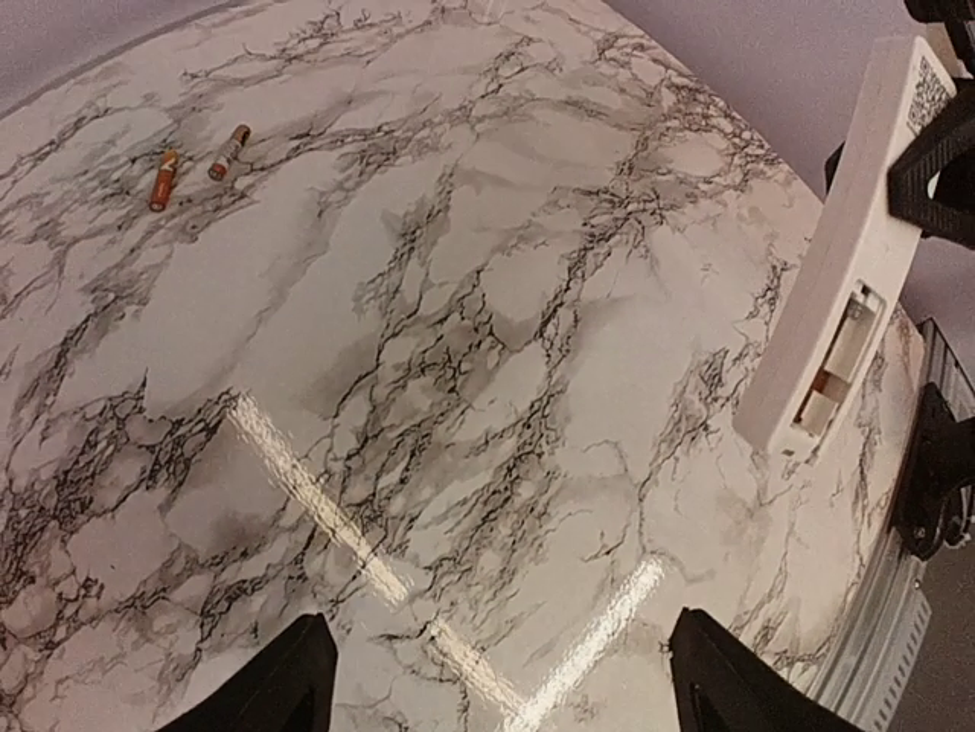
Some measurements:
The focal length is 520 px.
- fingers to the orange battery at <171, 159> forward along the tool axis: 8.8 inches
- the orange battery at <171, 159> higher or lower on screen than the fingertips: higher
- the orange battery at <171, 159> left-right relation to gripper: left
